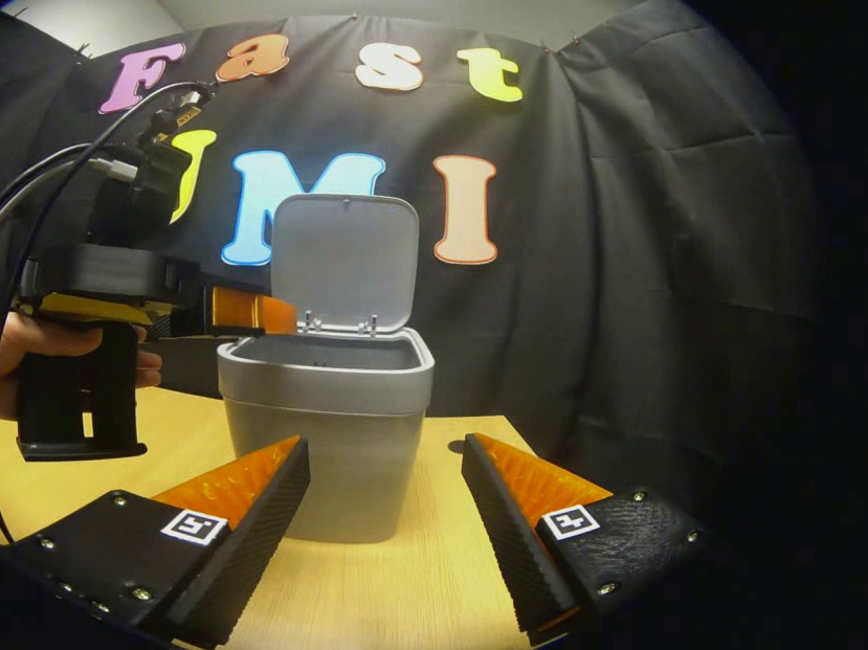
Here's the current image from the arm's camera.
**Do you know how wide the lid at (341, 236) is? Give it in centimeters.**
19.7 cm.

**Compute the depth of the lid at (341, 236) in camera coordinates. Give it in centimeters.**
42.7 cm.

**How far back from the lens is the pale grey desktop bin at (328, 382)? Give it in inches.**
10.1 in.

